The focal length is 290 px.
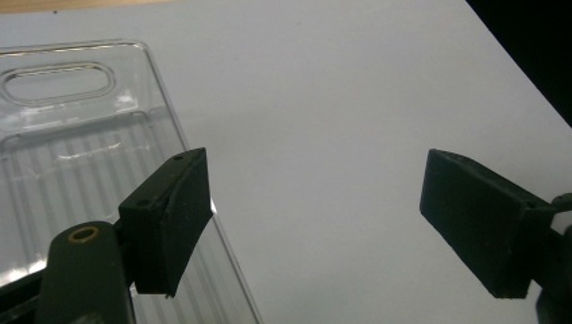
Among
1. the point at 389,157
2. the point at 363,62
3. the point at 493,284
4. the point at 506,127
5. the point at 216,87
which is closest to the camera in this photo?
the point at 493,284

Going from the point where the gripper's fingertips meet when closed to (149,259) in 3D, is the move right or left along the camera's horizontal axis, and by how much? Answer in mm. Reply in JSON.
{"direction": "left", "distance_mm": 41}

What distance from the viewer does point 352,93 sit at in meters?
0.33

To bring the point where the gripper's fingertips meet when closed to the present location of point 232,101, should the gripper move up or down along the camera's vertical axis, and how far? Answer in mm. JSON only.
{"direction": "up", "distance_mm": 58}

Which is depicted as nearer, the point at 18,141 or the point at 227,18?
the point at 18,141

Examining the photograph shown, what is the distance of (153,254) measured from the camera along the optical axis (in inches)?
2.62

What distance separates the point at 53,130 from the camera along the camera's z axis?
8.30 inches

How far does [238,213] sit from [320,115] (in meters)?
0.13

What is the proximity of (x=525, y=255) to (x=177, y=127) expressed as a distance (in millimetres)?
234

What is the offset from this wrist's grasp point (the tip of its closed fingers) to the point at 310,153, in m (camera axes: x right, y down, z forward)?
(0.013, -0.010, 0.165)

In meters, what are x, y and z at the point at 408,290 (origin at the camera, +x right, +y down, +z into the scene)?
(0.106, 0.112, 0.253)

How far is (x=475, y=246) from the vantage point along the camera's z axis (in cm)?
7.8

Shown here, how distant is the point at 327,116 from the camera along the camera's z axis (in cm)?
30.1

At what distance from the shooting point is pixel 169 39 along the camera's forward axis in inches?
10.78

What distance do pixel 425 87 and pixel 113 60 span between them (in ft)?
1.14

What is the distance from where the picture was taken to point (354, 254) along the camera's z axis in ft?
0.82

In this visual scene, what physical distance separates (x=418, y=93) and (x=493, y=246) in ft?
1.09

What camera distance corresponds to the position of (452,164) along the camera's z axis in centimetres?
8.6

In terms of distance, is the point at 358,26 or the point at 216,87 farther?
the point at 358,26

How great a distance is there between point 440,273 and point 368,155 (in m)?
0.13

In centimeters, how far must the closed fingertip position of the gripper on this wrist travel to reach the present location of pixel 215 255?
13.6

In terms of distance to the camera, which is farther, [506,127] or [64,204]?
[506,127]

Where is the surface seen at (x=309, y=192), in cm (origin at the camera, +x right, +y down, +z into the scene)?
(2.1, 2.7, 26.0)

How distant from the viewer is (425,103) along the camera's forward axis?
1.191 feet

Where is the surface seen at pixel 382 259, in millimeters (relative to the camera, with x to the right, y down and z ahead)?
(85, 86, 257)

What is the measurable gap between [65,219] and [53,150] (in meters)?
0.05

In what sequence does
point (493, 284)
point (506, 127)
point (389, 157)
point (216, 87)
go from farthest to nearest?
1. point (506, 127)
2. point (389, 157)
3. point (216, 87)
4. point (493, 284)
